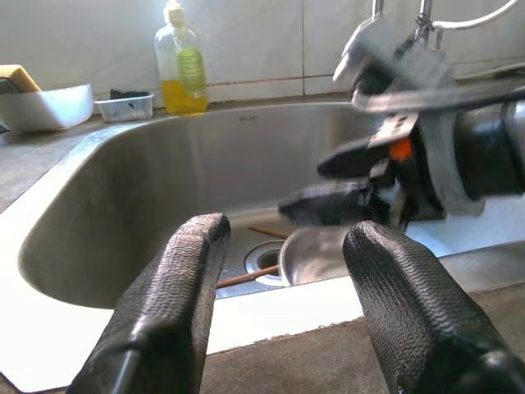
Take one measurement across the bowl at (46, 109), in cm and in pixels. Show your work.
Physical size ≈ 5.3 cm
Opposite edges: (44, 91), (49, 131)
Apparent size = √((49 − 44)² + (131 − 91)²) = 40 px
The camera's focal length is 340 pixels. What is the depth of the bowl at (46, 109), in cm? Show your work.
Depth = focal length × physical size ÷ apparent size = 340 × 5.3 ÷ 40 = 45.0 cm
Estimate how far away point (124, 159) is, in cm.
42.3
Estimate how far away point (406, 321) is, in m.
0.066
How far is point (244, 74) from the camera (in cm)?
57.2
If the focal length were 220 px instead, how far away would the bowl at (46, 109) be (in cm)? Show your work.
Depth = focal length × physical size ÷ apparent size = 220 × 5.3 ÷ 40 = 29.1 cm
